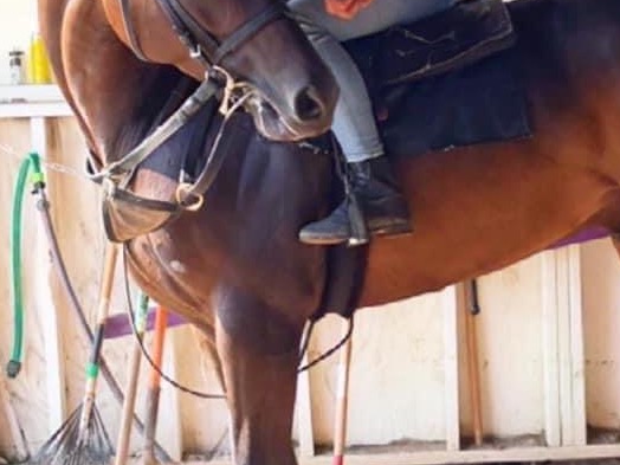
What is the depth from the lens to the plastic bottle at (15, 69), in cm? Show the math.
Edge pixels: (15, 49), (16, 84)
Physical span parallel to the image plane: about 11.7 cm
Span in pixels = sqrt((16 - 15)^2 + (84 - 49)^2) = 35 px
Focal length: about 1210 px
Distance from the camera = focal length * physical span / span in pixels = 1210 * 11.7 / 35 = 404.5 cm
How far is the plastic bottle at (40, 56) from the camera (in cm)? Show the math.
Edge pixels: (34, 34), (41, 85)
Physical span parallel to the image plane: about 16.8 cm
Span in pixels = sqrt((41 - 34)^2 + (85 - 34)^2) = 51 px
Distance from the camera = focal length * physical span / span in pixels = 1210 * 16.8 / 51 = 398.6 cm
